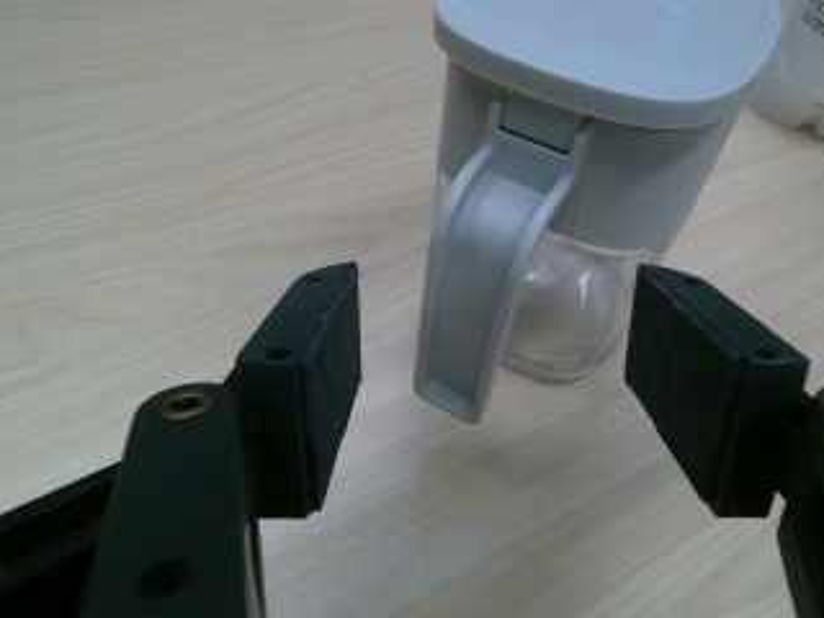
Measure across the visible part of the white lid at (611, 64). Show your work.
Actual size ≈ 6.3 cm
Endpoints: (459, 64), (763, 64)
Size in pixels = 763 - 459 = 304 px
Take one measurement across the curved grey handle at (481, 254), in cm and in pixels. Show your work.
Actual size ≈ 2.1 cm
Endpoints: (434, 235), (523, 271)
Size in pixels = √((523 - 434)² + (271 - 235)²) = 96 px
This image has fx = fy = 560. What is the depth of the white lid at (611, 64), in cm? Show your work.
Depth = focal length × actual size / size in pixels = 560 × 6.3 / 304 = 11.6 cm
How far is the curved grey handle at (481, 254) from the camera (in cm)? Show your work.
Depth = focal length × actual size / size in pixels = 560 × 2.1 / 96 = 12.2 cm
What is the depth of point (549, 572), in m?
0.16
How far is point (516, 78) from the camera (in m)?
0.11
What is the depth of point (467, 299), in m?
0.13
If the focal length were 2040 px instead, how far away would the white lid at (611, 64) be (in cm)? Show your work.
Depth = focal length × actual size / size in pixels = 2040 × 6.3 / 304 = 42.3 cm
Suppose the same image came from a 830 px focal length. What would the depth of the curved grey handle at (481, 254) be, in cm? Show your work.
Depth = focal length × actual size / size in pixels = 830 × 2.1 / 96 = 18.2 cm
